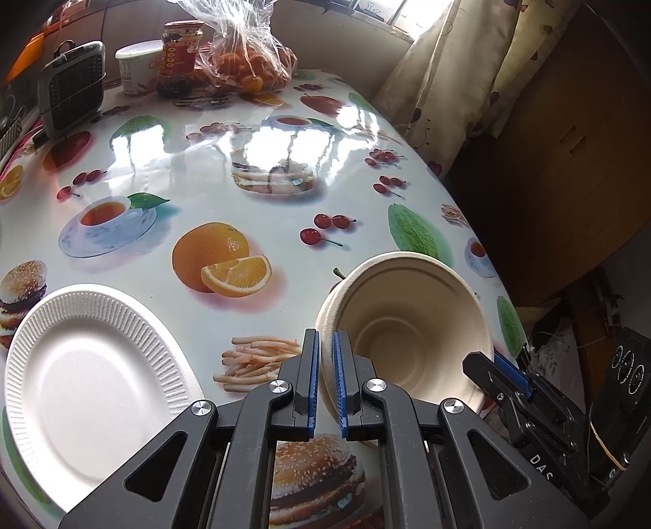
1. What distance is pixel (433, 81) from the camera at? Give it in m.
0.417m
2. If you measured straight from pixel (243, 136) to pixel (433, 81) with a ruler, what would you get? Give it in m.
0.476m
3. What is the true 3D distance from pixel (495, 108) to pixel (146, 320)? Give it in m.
1.108m
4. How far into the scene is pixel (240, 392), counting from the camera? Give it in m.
0.148m
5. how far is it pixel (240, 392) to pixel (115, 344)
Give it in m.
0.093m
